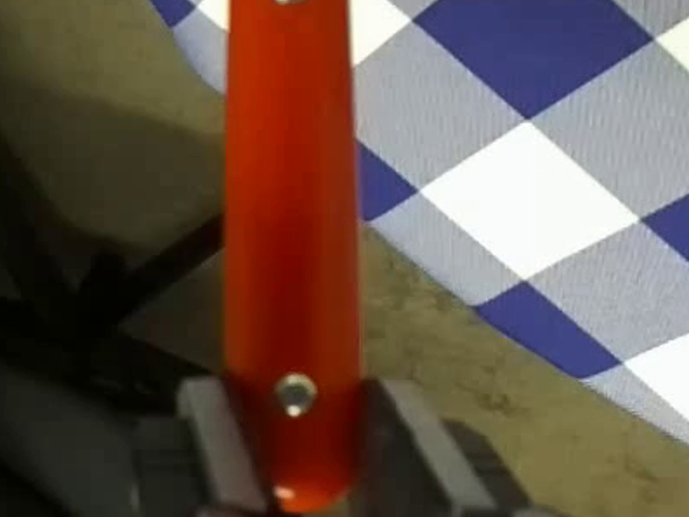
- If I'm looking through this camera, how far away is point (x=35, y=236), in m?
- 1.504 m
- Of point (x=13, y=228) and the spoon at (x=288, y=136), which lies nearer to the camera?
- The spoon at (x=288, y=136)
- Could you estimate how far point (x=268, y=209) is from the camera, in m?
- 0.167 m
